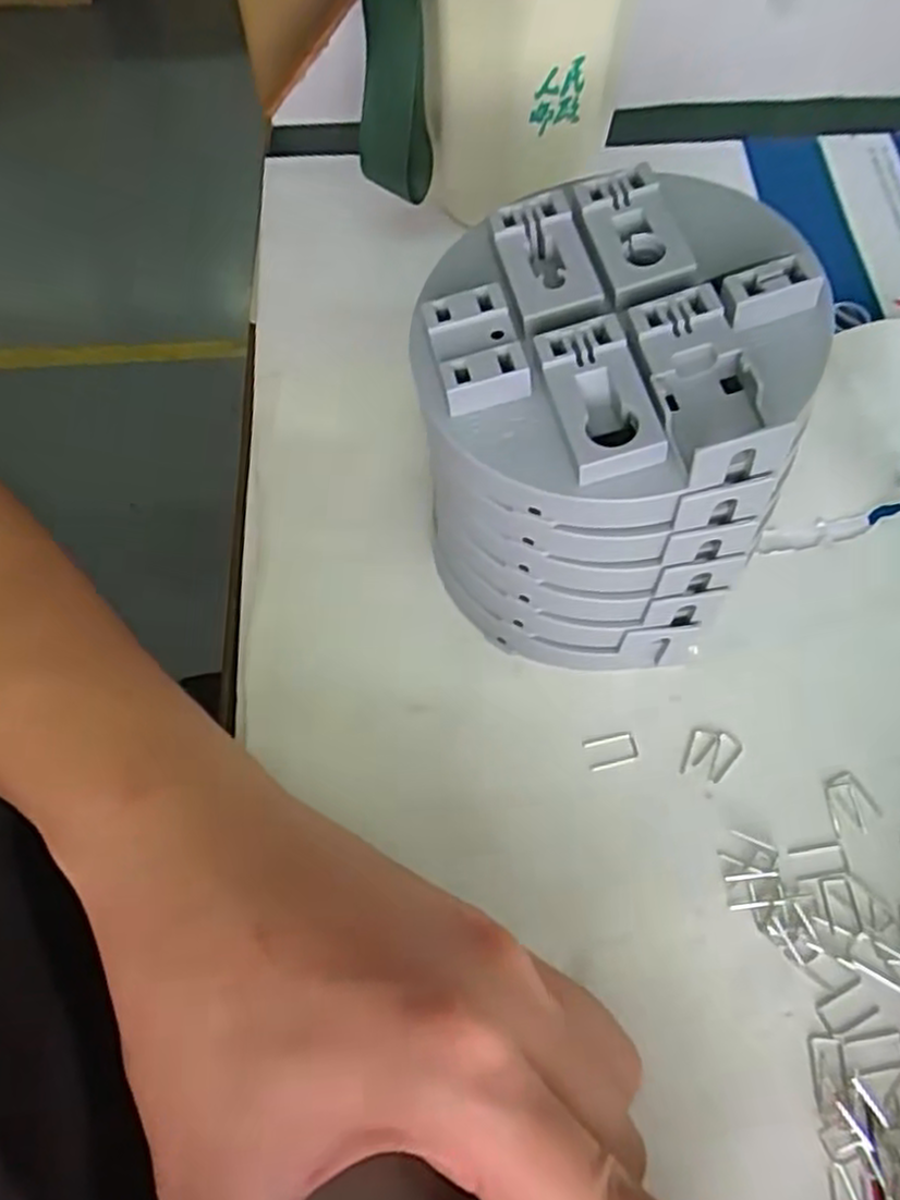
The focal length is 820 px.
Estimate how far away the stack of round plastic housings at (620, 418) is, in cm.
23.8
